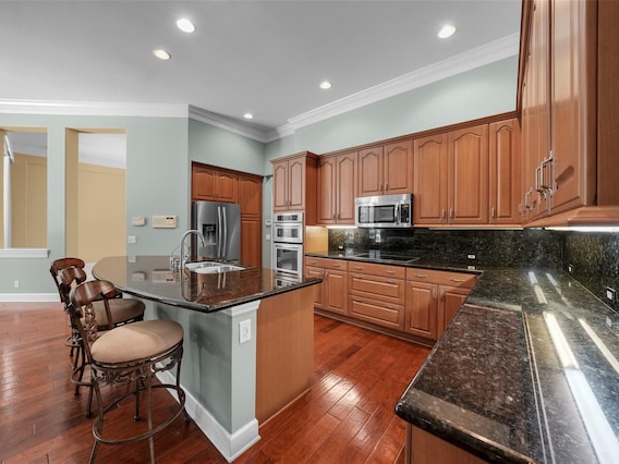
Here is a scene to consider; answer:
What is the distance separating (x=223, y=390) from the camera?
1.41 m

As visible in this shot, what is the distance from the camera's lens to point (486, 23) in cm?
249

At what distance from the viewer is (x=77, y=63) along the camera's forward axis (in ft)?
9.76

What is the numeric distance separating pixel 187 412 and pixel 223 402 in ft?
1.64

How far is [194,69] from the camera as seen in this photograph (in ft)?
10.3

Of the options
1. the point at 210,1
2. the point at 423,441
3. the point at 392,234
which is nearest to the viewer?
the point at 423,441

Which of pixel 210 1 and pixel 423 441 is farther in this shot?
pixel 210 1

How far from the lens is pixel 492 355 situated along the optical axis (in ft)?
2.80

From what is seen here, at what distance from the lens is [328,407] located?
1.80 metres

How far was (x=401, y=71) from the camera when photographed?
127 inches

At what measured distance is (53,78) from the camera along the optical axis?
10.8 ft

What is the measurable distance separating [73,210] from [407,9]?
18.1ft

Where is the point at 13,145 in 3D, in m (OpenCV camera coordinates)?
(-6.81, -1.99, 5.57)

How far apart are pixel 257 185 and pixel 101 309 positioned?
3.94 metres

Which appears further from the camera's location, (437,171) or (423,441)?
(437,171)

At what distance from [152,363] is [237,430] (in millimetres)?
607

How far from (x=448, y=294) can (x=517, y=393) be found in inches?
81.7

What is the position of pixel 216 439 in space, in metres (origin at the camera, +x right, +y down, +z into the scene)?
(-0.55, 1.21, 1.45)

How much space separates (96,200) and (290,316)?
7.81 metres

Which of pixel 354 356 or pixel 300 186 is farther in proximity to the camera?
pixel 300 186

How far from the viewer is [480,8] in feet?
7.53

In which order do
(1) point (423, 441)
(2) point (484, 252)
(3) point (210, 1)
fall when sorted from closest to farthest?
1. (1) point (423, 441)
2. (3) point (210, 1)
3. (2) point (484, 252)

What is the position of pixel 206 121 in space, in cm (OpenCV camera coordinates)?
(-184, -196, 442)
